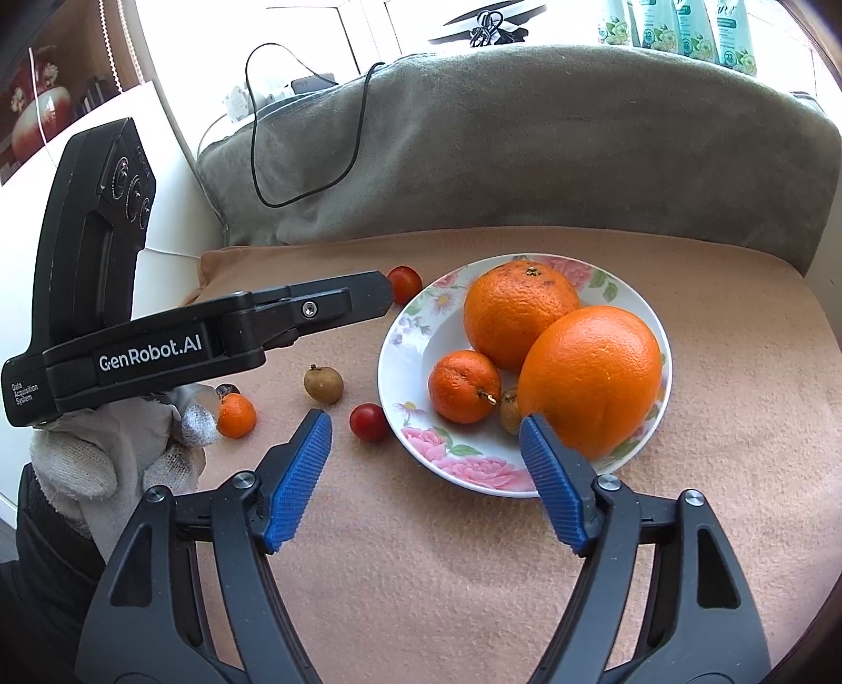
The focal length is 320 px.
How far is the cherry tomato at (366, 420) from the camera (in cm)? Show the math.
Real size: about 2.6 cm
Edge pixels: (360, 404), (376, 443)
Size in the image = sqrt((376 - 360)^2 + (443 - 404)^2) = 42 px
Depth = focal length * real size / size in the image = 320 * 2.6 / 42 = 19.8 cm
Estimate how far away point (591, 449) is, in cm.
11.3
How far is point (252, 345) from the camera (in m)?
0.073
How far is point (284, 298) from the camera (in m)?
0.096
